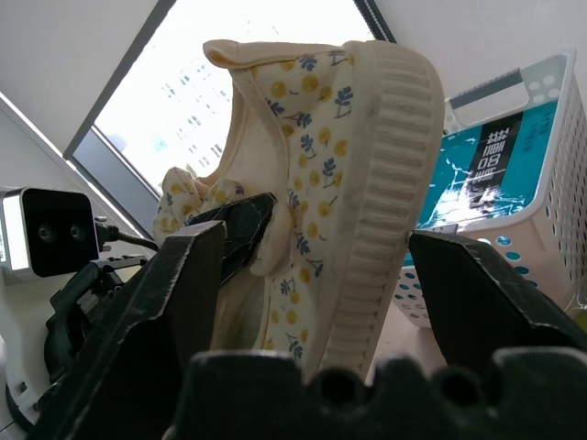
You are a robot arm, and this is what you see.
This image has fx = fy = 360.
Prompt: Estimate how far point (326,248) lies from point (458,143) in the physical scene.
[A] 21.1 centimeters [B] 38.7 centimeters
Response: [B]

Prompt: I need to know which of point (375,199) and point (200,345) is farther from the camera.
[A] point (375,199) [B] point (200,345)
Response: [A]

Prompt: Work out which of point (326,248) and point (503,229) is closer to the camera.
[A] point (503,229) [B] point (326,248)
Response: [B]

